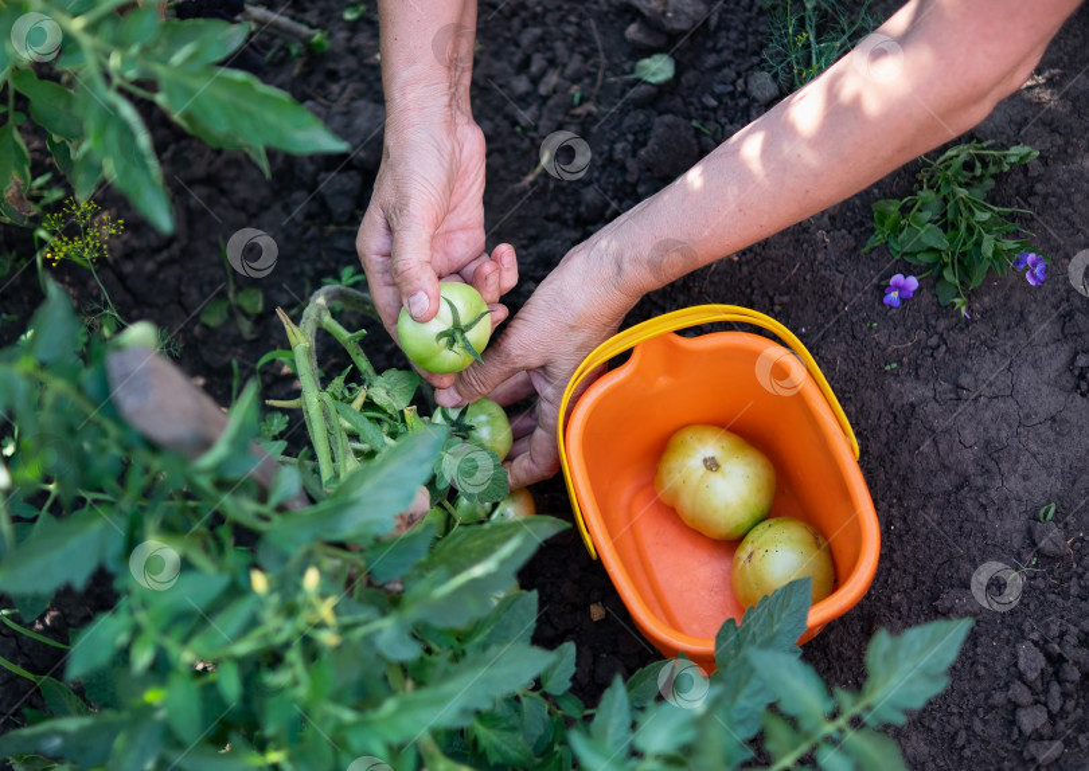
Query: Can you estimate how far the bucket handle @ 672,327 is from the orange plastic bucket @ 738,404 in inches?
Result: 4.7 inches or so.
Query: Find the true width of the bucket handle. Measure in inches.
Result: Probably around 6.2 inches.
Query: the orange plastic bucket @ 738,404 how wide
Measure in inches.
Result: About 7.6 inches, judging by the image.
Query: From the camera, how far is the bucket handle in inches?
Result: I'd estimate 28.5 inches.
